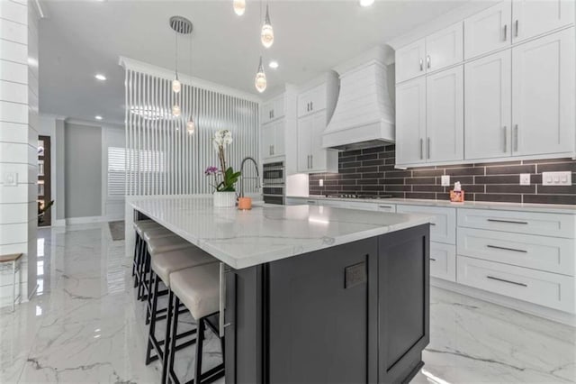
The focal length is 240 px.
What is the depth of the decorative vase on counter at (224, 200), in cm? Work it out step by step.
Opposite edges: (213, 199), (236, 199)
Physical size ~ 20.1 cm
Size in pixels = 236 - 213 = 23 px
Depth = focal length * physical size / size in pixels = 240 * 20.1 / 23 = 209.7 cm
